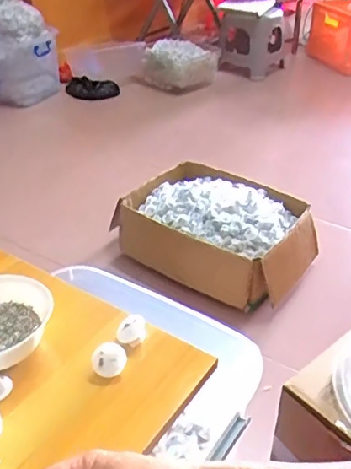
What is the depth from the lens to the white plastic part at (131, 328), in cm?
57.5
